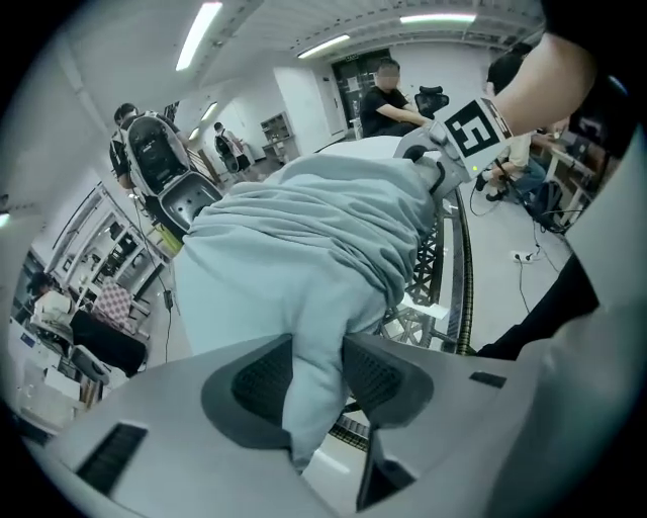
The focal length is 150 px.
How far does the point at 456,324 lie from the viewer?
0.158 metres

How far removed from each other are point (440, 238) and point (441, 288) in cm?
12.7

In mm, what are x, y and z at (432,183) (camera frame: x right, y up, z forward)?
(183, 123, 199)

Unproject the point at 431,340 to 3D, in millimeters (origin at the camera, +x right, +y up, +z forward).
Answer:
(147, -108, 160)

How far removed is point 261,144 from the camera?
3.535 metres

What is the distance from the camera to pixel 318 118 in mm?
3306

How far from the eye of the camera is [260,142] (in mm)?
3497

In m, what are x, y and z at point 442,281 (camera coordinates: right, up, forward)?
(0.202, -0.038, 0.210)

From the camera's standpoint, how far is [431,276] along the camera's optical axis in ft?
0.731

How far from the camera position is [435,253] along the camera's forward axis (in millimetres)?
250

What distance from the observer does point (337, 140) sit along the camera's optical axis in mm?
4119

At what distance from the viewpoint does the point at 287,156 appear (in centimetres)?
328.0

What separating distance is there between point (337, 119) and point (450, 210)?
5538 millimetres

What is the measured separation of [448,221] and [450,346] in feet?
0.942

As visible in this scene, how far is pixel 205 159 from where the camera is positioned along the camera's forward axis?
12.413ft
